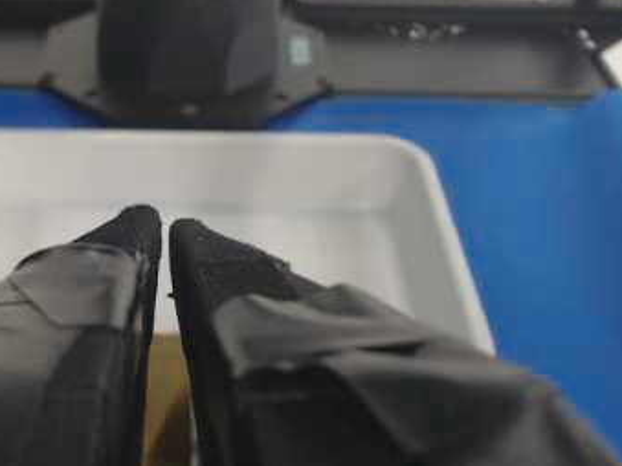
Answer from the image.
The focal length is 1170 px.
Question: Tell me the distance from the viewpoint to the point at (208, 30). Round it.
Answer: 73 centimetres.

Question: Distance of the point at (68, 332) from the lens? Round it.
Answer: Depth: 8 centimetres.

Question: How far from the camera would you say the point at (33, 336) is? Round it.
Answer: Depth: 8 centimetres.

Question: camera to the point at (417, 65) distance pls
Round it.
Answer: Roughly 88 centimetres from the viewpoint.

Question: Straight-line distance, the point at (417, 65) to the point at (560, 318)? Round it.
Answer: Around 32 centimetres, point to point.

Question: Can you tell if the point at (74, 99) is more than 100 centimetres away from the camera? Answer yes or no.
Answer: No.

